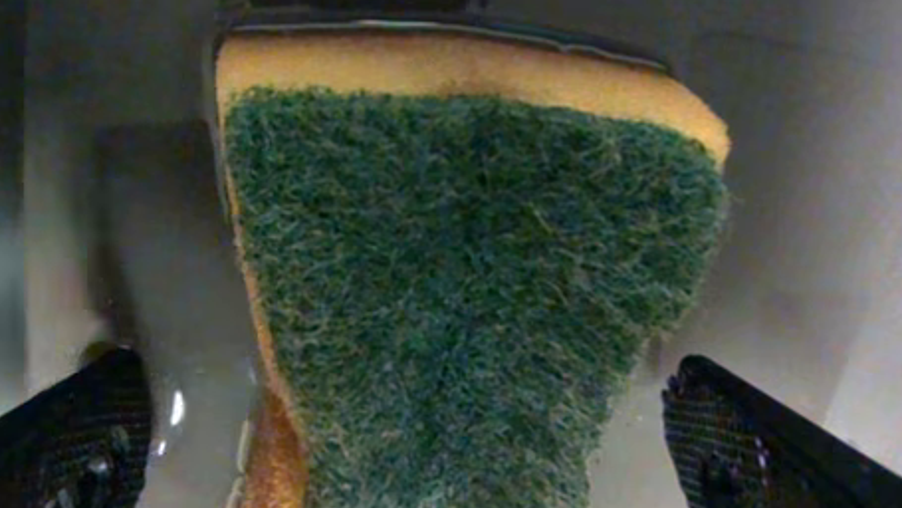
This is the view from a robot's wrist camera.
Prompt: What's the gripper-frame vertical offset between the gripper's line and the sponge? A rough figure will do. Write numbers in words.
Response: Up by four centimetres.

